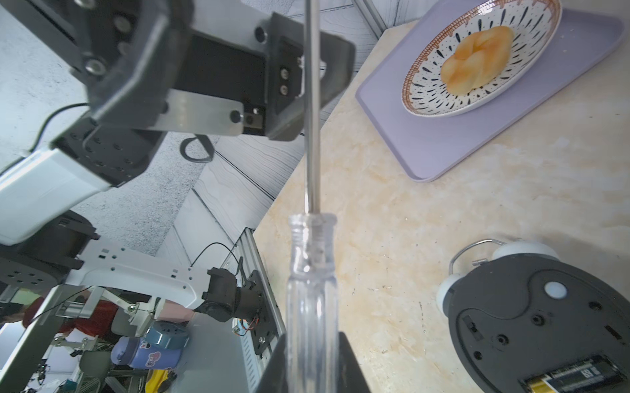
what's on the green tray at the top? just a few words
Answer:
the tray's purple; a plate of food
What's the distance to the spot at column 217, row 116 from the camera position? Measure in centimetres. Answer in a sentence.
Answer:
The spot at column 217, row 116 sits about 13.1 cm away.
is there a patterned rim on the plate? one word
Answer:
yes
the depth at the open-backed alarm at column 534, row 307? Measure in centimetres. Answer in a sentence.
Answer:
It's roughly 17.5 cm from the lens.
Checking: how far is the spot at column 450, row 159 from my camera right now? Measure in centimetres. Answer in a sentence.
Answer:
I'd estimate 33.3 cm.
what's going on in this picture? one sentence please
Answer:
a gripper holds a clear-handled screwdriver over a table with a dark round device lying back-up, its battery showing, and a plate of food on a purple tray, with another robot arm off to the left.
